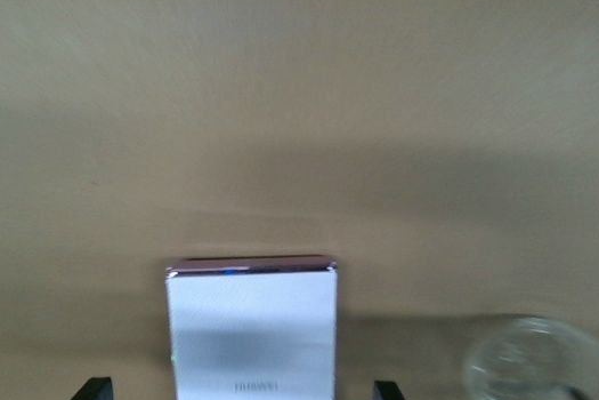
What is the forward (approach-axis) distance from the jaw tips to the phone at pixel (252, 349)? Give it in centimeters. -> 4.6 cm
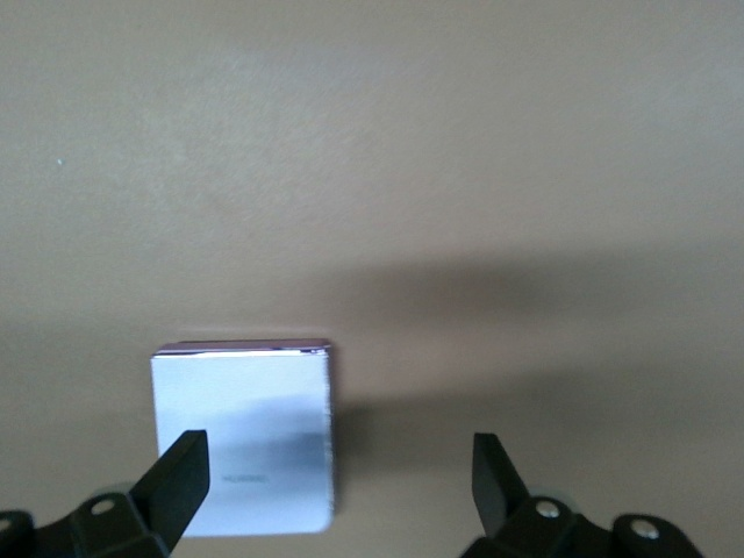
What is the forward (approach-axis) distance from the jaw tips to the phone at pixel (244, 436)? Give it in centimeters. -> 2.4 cm
